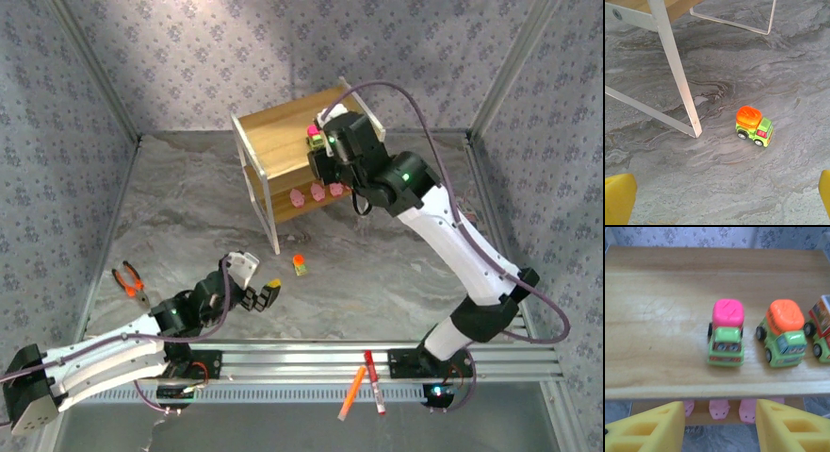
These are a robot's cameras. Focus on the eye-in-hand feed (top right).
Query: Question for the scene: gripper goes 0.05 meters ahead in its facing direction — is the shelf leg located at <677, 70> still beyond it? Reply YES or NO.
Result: YES
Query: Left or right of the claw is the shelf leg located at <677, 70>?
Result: left
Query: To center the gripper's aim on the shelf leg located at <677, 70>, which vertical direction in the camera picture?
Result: up
